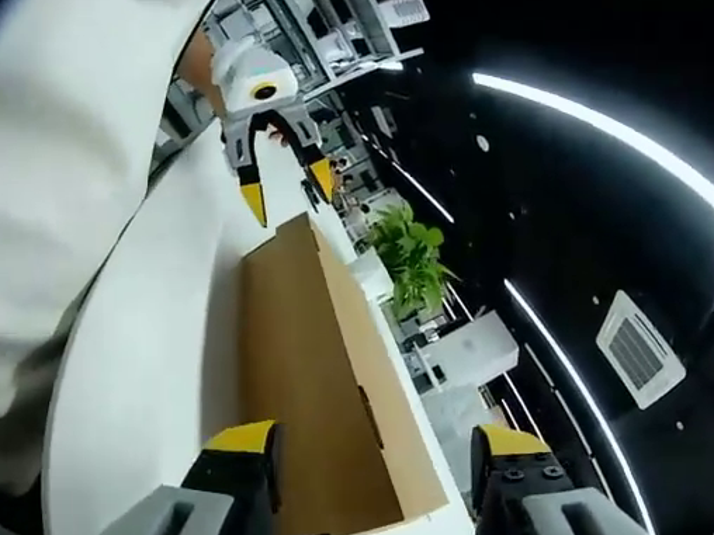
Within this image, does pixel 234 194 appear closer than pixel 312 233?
No

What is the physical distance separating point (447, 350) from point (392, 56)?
4.860 meters

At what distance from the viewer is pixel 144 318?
0.142 m

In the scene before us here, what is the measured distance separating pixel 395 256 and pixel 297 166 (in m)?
0.652

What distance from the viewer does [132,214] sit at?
0.552 feet

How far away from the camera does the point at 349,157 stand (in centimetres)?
556.1

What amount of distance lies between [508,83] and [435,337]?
452.4 centimetres

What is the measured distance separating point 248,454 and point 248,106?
0.288 meters

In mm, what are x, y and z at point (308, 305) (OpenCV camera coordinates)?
(-37, 28, 221)

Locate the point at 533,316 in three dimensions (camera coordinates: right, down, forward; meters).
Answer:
(2.520, 0.658, 3.653)

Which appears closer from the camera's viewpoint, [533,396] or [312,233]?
[312,233]

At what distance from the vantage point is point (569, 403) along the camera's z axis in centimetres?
357.2

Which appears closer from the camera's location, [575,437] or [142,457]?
[142,457]

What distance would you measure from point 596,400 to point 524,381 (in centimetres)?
251.0

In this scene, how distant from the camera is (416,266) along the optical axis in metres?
0.865

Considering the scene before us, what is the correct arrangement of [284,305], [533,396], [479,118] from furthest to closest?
1. [533,396]
2. [479,118]
3. [284,305]

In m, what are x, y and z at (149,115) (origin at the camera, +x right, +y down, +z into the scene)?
(-0.139, -0.106, 0.143)

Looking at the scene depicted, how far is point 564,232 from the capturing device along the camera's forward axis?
2454mm

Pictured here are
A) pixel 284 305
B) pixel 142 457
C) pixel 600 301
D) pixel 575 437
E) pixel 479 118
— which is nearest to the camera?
pixel 142 457

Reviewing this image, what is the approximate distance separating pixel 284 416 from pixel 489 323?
225.68 inches

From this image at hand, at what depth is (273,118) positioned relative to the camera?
0.290 m

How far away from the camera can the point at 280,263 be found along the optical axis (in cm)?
27.6

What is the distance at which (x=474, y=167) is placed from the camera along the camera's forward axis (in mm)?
3665
